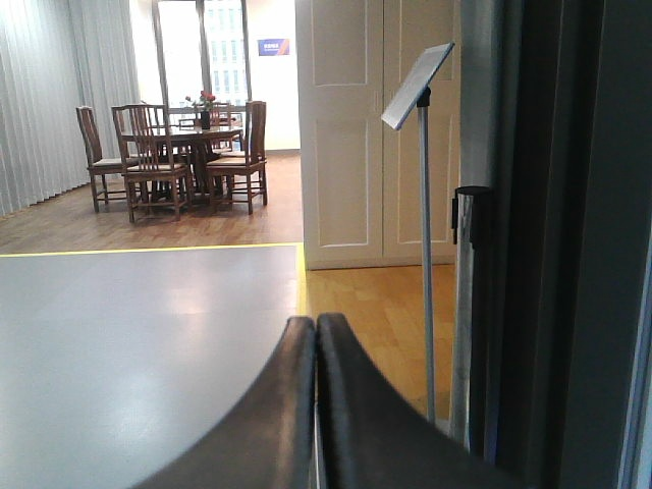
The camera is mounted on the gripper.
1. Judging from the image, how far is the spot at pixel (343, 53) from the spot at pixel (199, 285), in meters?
about 1.60 meters
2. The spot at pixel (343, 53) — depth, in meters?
about 2.79 meters
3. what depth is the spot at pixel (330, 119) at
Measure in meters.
about 2.92 meters
